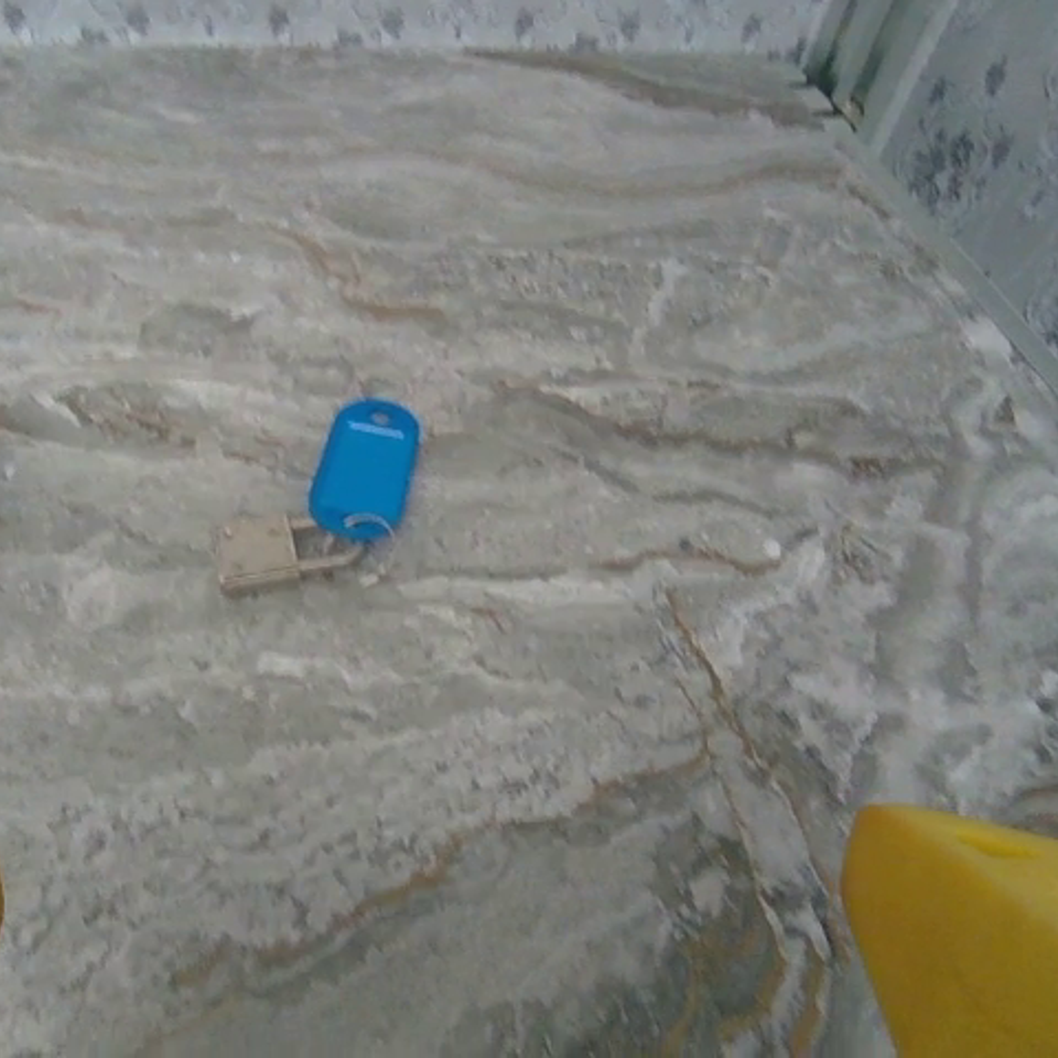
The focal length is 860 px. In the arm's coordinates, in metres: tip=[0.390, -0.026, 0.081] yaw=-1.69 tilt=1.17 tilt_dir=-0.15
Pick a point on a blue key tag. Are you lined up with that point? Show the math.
Blue key tag: pixel (364, 468)
Going straight down, the gripper lands at: (401, 1002)
Gap right in the image ≈ -0.008 m
Gap up in the image ≈ 0.112 m
Image right, in the arm's axes = (cos(yaw), sin(yaw)) = (cos(-1.69), sin(-1.69)) = (-0.119, -0.993)
Image up, in the arm's axes = (-sin(yaw), cos(yaw)) = (0.993, -0.119)
Move = gap right · image right + gap up · image up = -0.008 · (-0.119, -0.993) + 0.112 · (0.993, -0.119) = (0.112, -0.005) m
Target = tip + move = (0.390, -0.026) + (0.112, -0.005) = (0.502, -0.031) m
Distance to move = √(0.112² + (-0.005)²) = 0.112 m
Lined up (within 0.02 m)? 0.112 ≥ 0.02, so no
